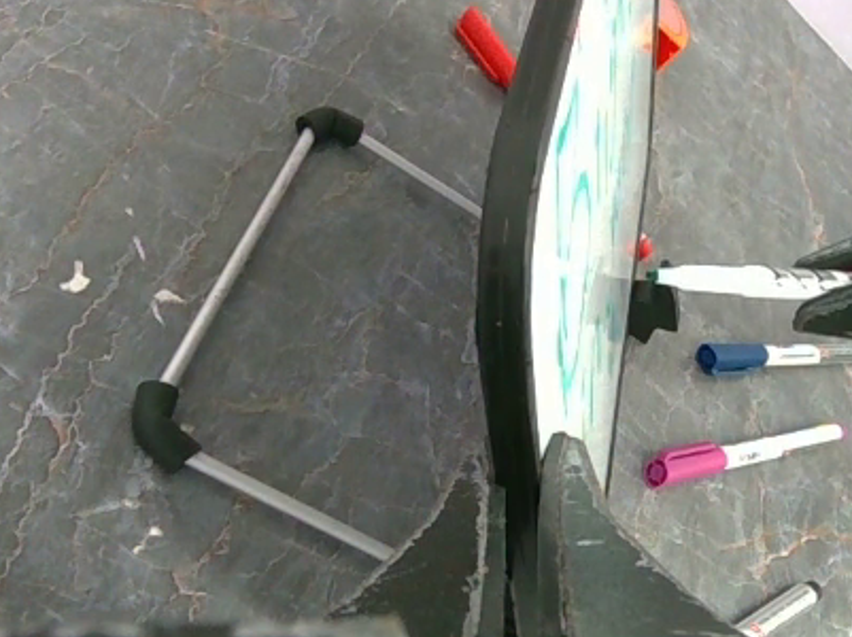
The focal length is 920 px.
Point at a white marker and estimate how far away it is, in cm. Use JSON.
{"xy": [759, 283], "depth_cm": 29.5}
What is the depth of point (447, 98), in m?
0.397
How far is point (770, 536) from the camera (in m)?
0.390
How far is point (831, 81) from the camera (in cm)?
69.0
